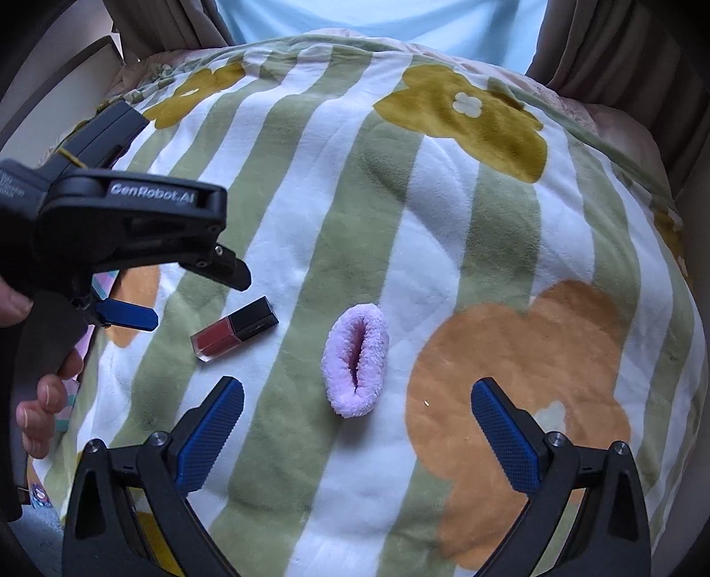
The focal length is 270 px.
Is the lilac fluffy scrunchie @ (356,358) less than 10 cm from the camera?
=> nope
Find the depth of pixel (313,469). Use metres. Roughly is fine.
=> approx. 0.18 m
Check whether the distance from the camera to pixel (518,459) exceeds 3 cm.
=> yep
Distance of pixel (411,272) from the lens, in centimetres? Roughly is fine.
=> approx. 23 cm
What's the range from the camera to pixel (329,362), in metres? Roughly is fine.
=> approx. 0.18 m
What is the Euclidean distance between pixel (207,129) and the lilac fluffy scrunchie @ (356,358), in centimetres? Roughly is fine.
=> approx. 40 cm
